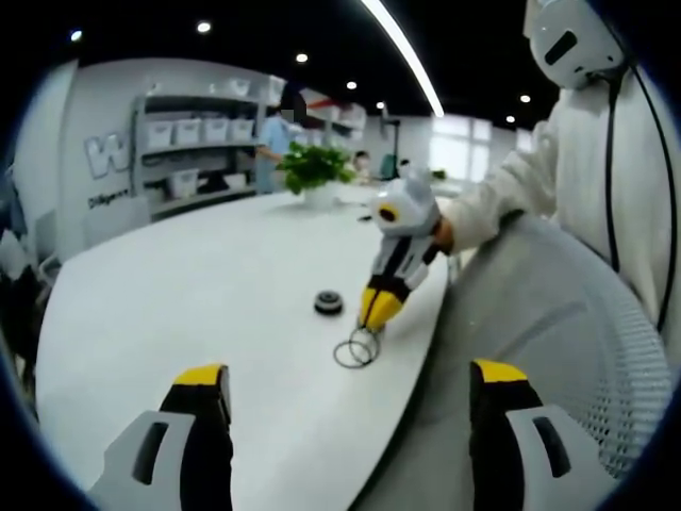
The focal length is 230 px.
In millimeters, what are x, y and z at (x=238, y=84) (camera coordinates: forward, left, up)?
(1732, 1186, 1960)

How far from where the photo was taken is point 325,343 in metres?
0.27

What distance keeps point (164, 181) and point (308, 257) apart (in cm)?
252.6

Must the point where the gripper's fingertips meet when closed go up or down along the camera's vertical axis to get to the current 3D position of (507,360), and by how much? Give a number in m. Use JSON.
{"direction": "down", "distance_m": 0.022}

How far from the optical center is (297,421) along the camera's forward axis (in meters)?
0.17

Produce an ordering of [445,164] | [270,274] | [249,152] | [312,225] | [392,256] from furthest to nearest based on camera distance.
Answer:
[445,164] → [249,152] → [312,225] → [270,274] → [392,256]

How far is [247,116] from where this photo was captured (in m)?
2.31

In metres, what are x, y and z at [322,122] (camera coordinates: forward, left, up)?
(3.438, 0.401, 2.428)

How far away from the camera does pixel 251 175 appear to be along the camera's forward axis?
8.930 feet

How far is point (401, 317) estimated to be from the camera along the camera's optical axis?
31.9 centimetres

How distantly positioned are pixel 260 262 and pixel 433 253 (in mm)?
354

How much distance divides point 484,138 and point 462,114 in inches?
29.56

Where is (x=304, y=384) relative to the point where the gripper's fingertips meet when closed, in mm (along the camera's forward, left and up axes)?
(91, 46, -68)

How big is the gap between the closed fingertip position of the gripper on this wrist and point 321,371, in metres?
0.13

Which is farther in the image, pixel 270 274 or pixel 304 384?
pixel 270 274

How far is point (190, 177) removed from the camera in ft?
6.04

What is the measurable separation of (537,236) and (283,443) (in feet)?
1.16

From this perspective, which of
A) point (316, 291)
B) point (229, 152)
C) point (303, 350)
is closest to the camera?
point (303, 350)

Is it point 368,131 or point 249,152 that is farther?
point 368,131

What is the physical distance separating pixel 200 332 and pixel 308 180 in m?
0.79

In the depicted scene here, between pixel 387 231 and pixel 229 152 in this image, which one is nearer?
pixel 387 231

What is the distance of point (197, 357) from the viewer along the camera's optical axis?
213 millimetres

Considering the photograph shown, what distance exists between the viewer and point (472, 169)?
413.2 cm

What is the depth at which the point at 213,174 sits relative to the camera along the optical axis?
2220 mm

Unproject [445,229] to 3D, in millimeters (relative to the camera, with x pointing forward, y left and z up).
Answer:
(291, -138, 44)

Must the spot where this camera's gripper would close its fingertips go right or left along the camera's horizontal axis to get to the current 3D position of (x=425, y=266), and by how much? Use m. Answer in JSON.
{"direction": "right", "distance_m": 0.087}

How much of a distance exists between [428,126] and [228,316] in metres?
5.56
